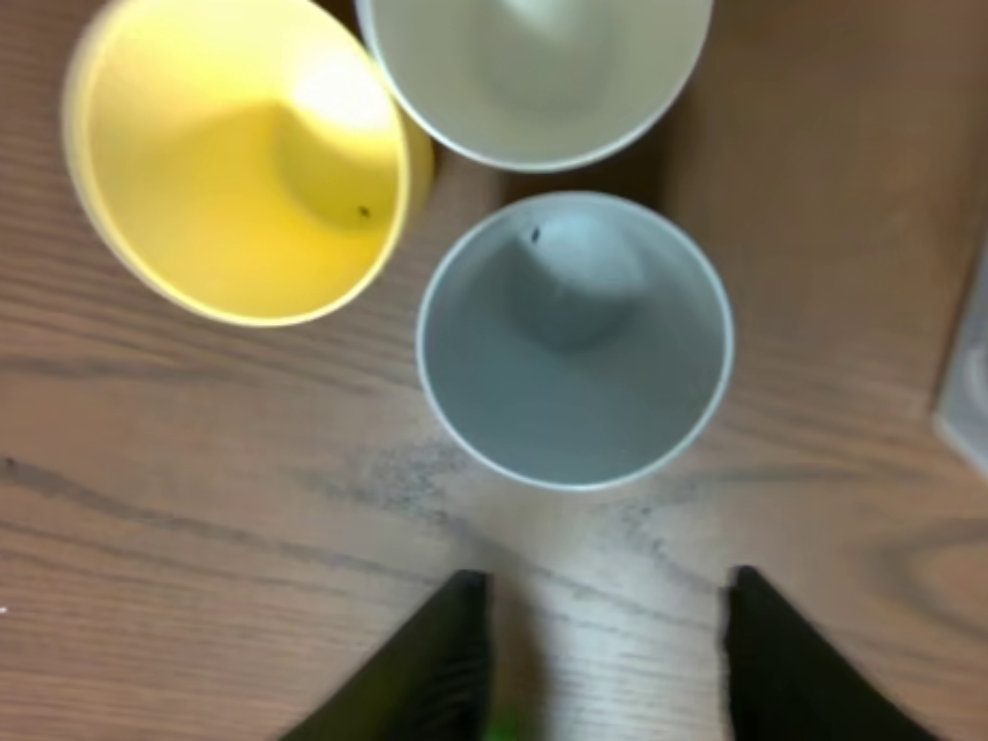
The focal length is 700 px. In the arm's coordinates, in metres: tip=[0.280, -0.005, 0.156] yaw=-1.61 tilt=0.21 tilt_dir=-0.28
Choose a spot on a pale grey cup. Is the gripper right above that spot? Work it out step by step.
Pale grey cup: at (575, 339)
Where the gripper would land: (564, 336)
Gap right in the image ≈ 0.004 m
Gap up in the image ≈ -0.001 m
Image right, in the arm's axes = (cos(yaw), sin(yaw)) = (cos(-1.61), sin(-1.61)) = (-0.039, -0.999)
Image up, in the arm's axes = (-sin(yaw), cos(yaw)) = (0.999, -0.039)
Move = gap right × image right + gap up × image up = 0.004 × (-0.039, -0.999) + (-0.001) × (0.999, -0.039) = (-0.001, -0.004) m
New position = tip + move = (0.280, -0.005) + (-0.001, -0.004) = (0.279, -0.009) m
Length of the move = √((-0.001)² + (-0.004)²) = 0.004 m
Lined up (within 0.02 m)? 0.004 < 0.02, so yes
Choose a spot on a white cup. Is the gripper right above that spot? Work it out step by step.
White cup: at (532, 56)
Where the gripper would land: (564, 336)
Gap right in the image ≈ -0.011 m
Gap up in the image ≈ 0.096 m
Image right, in the arm's axes = (cos(yaw), sin(yaw)) = (cos(-1.61), sin(-1.61)) = (-0.039, -0.999)
Image up, in the arm's axes = (-sin(yaw), cos(yaw)) = (0.999, -0.039)
Move = gap right × image right + gap up × image up = -0.011 × (-0.039, -0.999) + 0.096 × (0.999, -0.039) = (0.096, 0.007) m
New position = tip + move = (0.280, -0.005) + (0.096, 0.007) = (0.376, 0.002) m
Length of the move = √(0.096² + 0.007²) = 0.096 m
Lined up (within 0.02 m)? 0.096 ≥ 0.02, so no
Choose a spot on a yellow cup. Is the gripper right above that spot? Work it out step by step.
Yellow cup: at (232, 140)
Where the gripper would land: (564, 336)
Gap right in the image ≈ -0.102 m
Gap up in the image ≈ 0.067 m
Image right, in the arm's axes = (cos(yaw), sin(yaw)) = (cos(-1.61), sin(-1.61)) = (-0.039, -0.999)
Image up, in the arm's axes = (-sin(yaw), cos(yaw)) = (0.999, -0.039)
Move = gap right × image right + gap up × image up = -0.102 × (-0.039, -0.999) + 0.067 × (0.999, -0.039) = (0.071, 0.099) m
New position = tip + move = (0.280, -0.005) + (0.071, 0.099) = (0.351, 0.094) m
Length of the move = √(0.071² + 0.099²) = 0.122 m
Lined up (within 0.02 m)? 0.122 ≥ 0.02, so no
